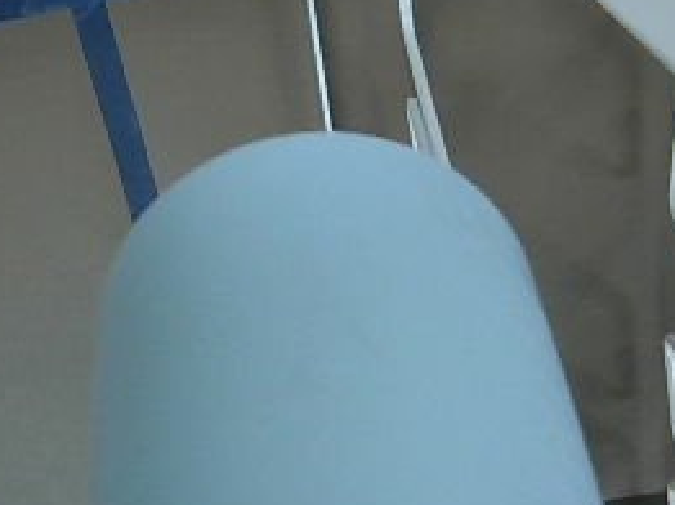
Q: farther from camera: point (233, 238) or point (76, 55)?
A: point (76, 55)
Q: From the camera, how far is point (114, 246)?
A: 37.2 cm
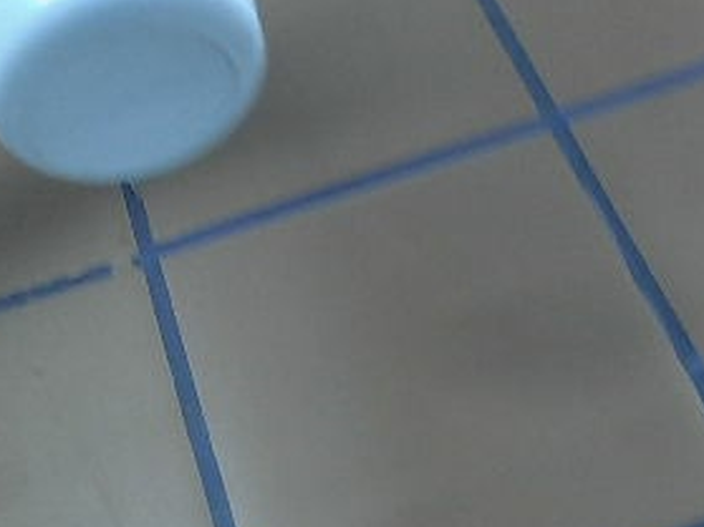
Q: farther from camera: point (702, 97) or point (170, 36)?
A: point (702, 97)
Q: From the camera, how far is point (11, 339)?
A: 62.6 cm
